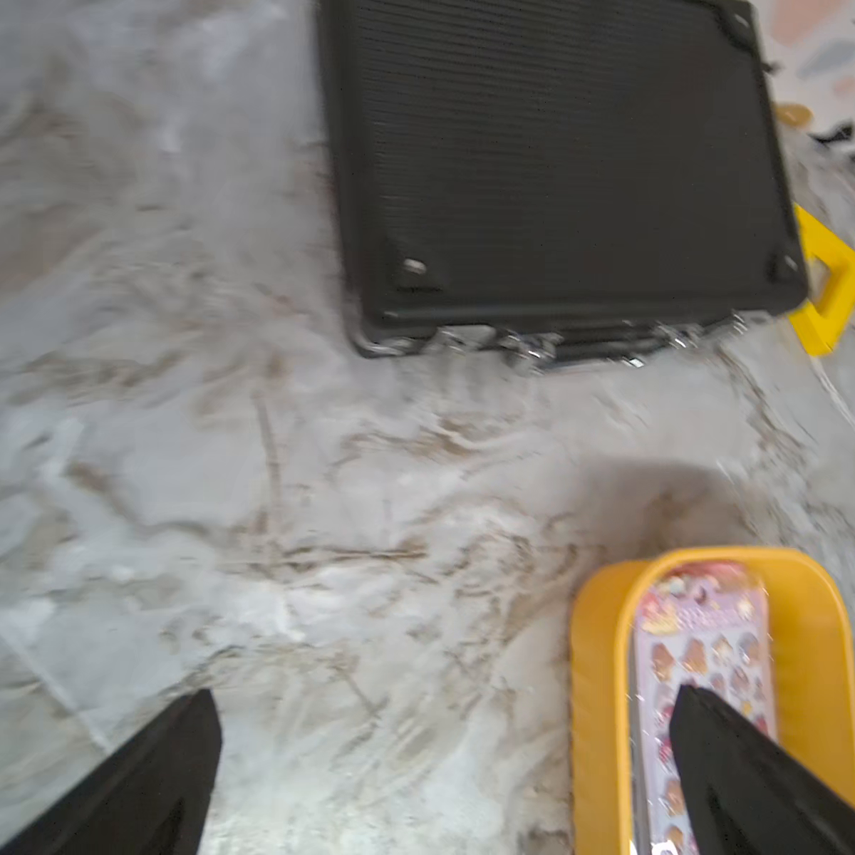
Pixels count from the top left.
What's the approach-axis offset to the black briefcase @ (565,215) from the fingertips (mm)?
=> Close to 214 millimetres.
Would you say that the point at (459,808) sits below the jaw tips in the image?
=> Yes.
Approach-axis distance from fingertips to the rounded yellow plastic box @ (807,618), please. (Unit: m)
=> Looks like 0.160 metres.
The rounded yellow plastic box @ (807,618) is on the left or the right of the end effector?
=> Right, as far as I can tell.
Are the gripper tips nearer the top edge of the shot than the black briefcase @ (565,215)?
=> No.
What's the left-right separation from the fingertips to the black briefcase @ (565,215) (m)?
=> From here, 0.063 metres to the right.
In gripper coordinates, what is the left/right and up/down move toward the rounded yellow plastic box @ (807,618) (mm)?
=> It's 227 millimetres to the right and 139 millimetres down in the gripper's frame.
